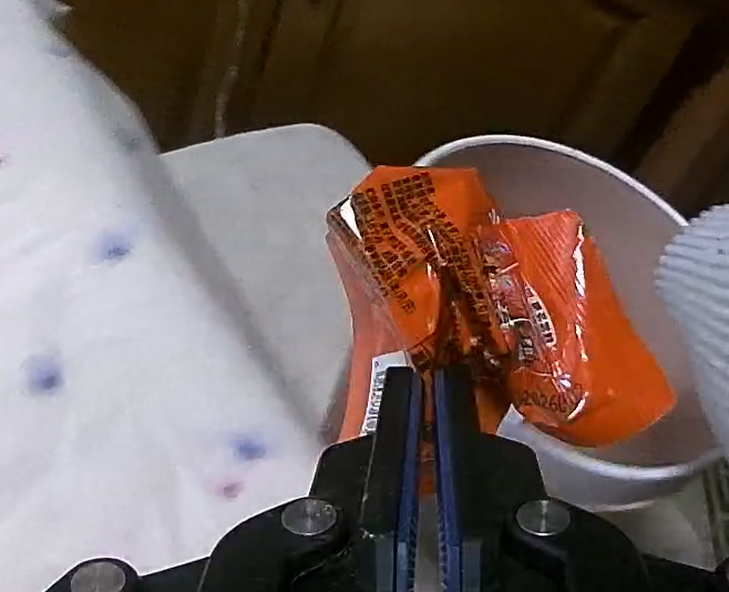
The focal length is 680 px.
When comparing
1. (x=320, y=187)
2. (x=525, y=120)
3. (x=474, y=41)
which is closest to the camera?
(x=320, y=187)

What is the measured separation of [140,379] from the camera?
0.236 meters

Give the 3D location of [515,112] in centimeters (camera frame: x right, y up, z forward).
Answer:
(18.2, 22.0, 79.0)

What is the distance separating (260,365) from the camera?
262 mm

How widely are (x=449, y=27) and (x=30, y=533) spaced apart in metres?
0.674

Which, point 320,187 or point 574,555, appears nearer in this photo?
point 574,555

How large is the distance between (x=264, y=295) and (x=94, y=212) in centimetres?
27.7

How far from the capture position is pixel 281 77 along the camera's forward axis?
2.572 ft

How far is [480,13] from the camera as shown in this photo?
69.7 cm

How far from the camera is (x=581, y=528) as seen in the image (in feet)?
0.259

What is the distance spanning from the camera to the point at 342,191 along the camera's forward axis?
0.647 metres

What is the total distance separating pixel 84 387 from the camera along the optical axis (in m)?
0.227

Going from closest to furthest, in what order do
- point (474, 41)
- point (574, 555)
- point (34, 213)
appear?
point (574, 555) < point (34, 213) < point (474, 41)

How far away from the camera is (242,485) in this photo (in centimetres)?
22.4

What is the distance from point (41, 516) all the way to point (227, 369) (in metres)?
0.089

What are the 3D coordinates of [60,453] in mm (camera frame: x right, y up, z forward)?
(-102, -55, 210)

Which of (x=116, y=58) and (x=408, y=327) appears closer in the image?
(x=408, y=327)

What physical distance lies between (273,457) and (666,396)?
144 millimetres

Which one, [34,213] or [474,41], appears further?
[474,41]

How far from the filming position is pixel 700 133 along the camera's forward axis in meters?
0.721

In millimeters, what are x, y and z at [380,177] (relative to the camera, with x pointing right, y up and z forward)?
(3, 23, 130)

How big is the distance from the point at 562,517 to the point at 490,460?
0.018m

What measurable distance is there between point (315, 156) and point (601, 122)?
0.368m
